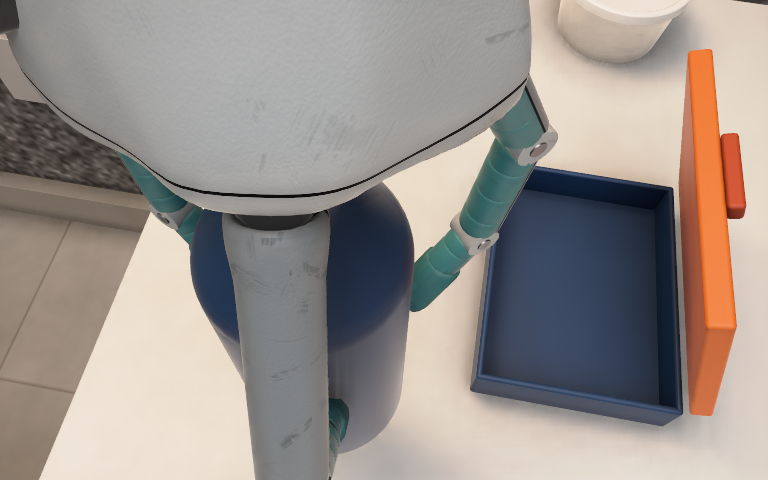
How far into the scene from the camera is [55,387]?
1130mm

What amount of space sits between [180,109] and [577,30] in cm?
51.6

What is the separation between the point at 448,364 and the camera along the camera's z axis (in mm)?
419

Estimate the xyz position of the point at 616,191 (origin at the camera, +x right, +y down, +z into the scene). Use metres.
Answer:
(0.164, -0.034, 0.463)

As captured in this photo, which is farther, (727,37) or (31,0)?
(727,37)

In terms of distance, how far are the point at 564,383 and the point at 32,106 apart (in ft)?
3.117

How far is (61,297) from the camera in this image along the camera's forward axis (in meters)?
1.212

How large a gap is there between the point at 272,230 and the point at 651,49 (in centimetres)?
54.2

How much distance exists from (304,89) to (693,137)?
30.0cm

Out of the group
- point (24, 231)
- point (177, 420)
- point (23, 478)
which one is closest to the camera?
point (177, 420)

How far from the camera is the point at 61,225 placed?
4.220 feet

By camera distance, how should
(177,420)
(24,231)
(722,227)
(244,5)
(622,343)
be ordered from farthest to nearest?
(24,231), (622,343), (177,420), (722,227), (244,5)

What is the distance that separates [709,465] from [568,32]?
0.347 meters

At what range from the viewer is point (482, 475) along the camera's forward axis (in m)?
0.386

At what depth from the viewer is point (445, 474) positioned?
0.386 metres

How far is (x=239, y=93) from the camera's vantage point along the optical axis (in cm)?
7.6

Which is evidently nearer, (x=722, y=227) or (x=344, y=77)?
(x=344, y=77)

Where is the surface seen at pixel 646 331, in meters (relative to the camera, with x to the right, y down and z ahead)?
(0.171, 0.060, 0.428)

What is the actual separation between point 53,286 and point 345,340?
47.23 inches

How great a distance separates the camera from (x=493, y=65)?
3.50 inches

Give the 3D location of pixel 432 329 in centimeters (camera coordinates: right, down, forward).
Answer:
(3.2, 5.9, 43.0)

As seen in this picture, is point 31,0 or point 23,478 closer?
point 31,0

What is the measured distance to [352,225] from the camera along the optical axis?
0.178m
